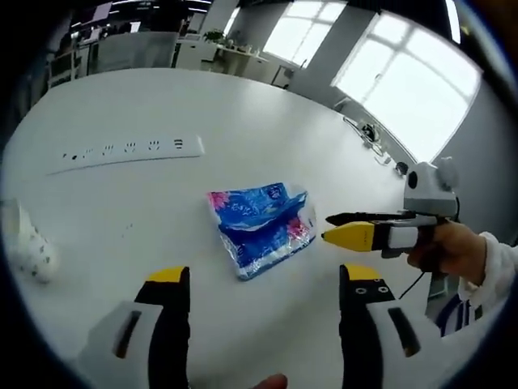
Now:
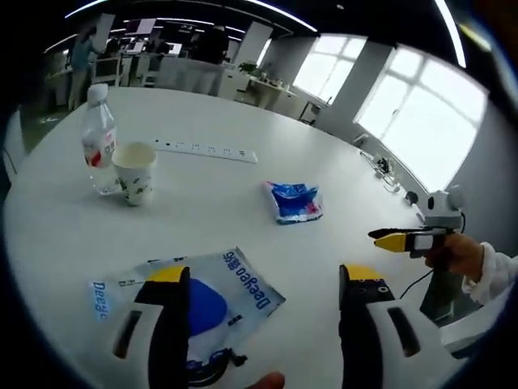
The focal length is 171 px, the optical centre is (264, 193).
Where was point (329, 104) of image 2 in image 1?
[304, 67]
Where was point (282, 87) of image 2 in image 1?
[251, 52]
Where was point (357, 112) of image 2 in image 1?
[335, 75]
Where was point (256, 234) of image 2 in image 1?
[202, 314]
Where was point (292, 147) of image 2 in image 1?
[261, 119]
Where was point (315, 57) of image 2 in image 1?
[287, 21]
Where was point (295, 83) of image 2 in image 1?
[265, 49]
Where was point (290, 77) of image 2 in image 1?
[260, 42]
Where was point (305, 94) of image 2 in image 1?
[277, 59]
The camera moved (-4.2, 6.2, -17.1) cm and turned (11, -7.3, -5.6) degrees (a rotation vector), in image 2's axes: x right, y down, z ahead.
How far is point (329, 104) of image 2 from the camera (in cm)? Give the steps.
Match in image 1: (304, 67)
Lens distortion: too large to triangulate
Depth by eye ≈ 272.3 cm
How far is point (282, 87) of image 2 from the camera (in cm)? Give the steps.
Match in image 1: (251, 52)
Lens distortion: too large to triangulate
Depth by eye ≈ 301.7 cm
